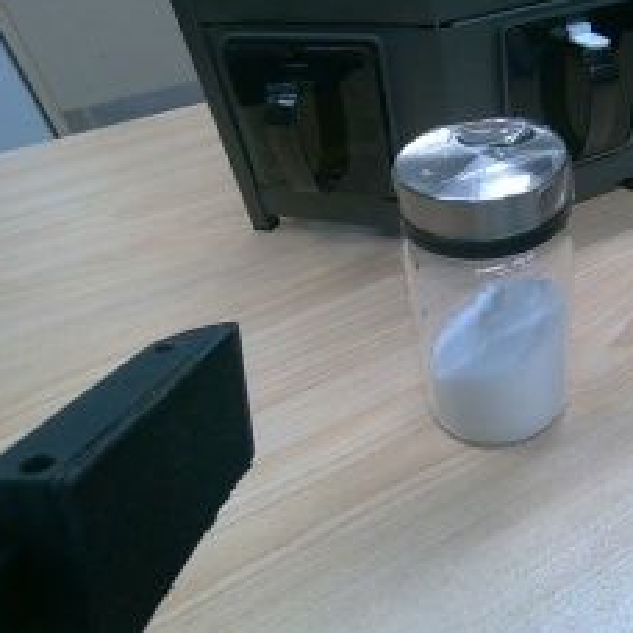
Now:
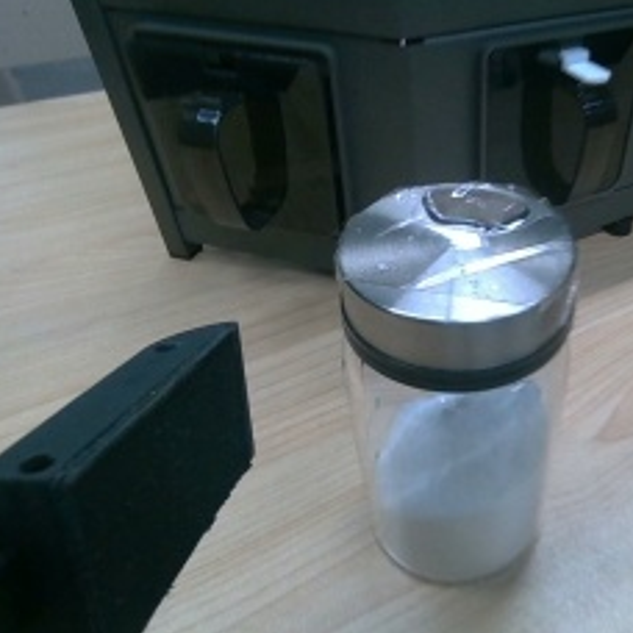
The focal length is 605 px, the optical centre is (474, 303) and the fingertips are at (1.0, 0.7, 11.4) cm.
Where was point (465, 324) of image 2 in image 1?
[486, 202]
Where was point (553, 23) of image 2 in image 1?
[560, 2]
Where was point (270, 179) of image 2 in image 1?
[334, 155]
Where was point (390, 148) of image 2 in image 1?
[430, 115]
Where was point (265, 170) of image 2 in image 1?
[329, 150]
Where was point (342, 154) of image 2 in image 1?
[392, 123]
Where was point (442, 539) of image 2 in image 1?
[483, 404]
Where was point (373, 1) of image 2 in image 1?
out of view
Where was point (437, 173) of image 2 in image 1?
[466, 118]
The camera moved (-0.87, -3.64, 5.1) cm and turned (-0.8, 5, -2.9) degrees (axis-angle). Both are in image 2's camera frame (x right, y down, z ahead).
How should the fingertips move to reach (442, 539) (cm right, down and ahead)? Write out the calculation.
Same point in image 1: (483, 404)
Lens distortion: small
Without the rotation = (483, 404) rotated by (0.8, -5, 2.9) degrees = (425, 395)
Parallax in y = 395 − 539 = -144 px
Pixels from centre = 395 − 303 = 92 px
Depth = (focal length × move down − pixels from centre × move ahead) ÷ parallax = (605 × (-3.64) − 92 × 5.1) ÷ (-144) = (-2202.2 − 469.2) ÷ (-144) = -2671.4 ÷ (-144) = 18.6 cm
Right of the camera = (x − centre x) × depth ÷ focal length = (442 − 474) × 18.6 ÷ 605 = -1.0 cm
Down from the camera = (y − centre y) × depth ÷ focal length = (539 − 303) × 18.6 ÷ 605 = 7.3 cm
Offset = (right, down, depth) − fingertips = (-1.0, 7.3, 18.6) − (1.0, 0.7, 11.4) = (-2.0, 6.6, 7.2) cm
If I closed now, would that point be between the fingertips? no
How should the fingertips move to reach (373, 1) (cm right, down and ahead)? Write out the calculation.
Same point in image 1: out of view, so can't triangulate
Depth by eye ≈ 23.5 cm
Right of the camera = (x − centre x) × depth ÷ focal length = (373 − 474) × 23.5 ÷ 605 = -3.9 cm
Down from the camera = (y − centre y) × depth ÷ focal length = (1 − 303) × 23.5 ÷ 605 = -11.7 cm
Offset = (right, down, depth) − fingertips = (-3.9, -11.7, 23.5) − (1.0, 0.7, 11.4) = (-4.9, -12.4, 12.1) cm
If I closed now, would that point be between the fingertips? no
